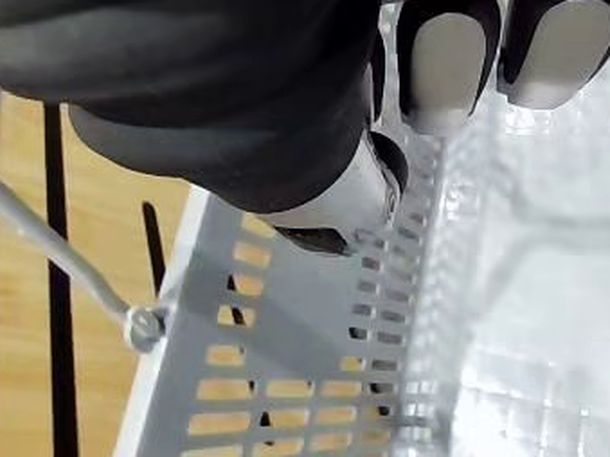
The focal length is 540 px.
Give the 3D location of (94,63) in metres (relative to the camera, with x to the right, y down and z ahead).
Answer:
(-0.023, -0.018, 0.060)

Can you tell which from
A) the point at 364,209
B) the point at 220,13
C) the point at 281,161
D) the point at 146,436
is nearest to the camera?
the point at 220,13

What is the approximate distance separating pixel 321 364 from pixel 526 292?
0.132 m

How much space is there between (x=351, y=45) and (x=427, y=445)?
1.042ft

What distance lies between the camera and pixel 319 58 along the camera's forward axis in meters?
0.066

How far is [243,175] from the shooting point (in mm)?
81

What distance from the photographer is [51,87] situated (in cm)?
6.6

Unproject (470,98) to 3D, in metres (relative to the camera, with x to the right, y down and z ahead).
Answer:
(0.033, -0.026, 0.105)

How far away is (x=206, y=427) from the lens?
0.832 feet

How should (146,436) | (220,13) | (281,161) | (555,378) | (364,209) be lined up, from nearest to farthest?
(220,13) → (281,161) → (364,209) → (146,436) → (555,378)

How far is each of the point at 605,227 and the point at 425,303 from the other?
119 millimetres

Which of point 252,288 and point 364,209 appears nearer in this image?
point 364,209

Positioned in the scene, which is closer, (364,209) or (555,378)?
(364,209)

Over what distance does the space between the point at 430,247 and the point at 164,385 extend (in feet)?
0.658

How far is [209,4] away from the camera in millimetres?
53

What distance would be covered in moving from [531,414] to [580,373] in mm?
36

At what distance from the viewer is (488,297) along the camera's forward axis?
0.335 meters

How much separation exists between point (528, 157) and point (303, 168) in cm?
29.6

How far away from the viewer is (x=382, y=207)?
11.6 cm

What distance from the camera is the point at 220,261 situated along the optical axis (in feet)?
0.790

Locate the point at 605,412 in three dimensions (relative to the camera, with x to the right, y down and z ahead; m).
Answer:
(0.162, 0.099, 0.290)

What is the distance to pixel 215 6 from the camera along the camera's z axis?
0.175 feet

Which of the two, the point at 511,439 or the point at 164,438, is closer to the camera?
the point at 164,438
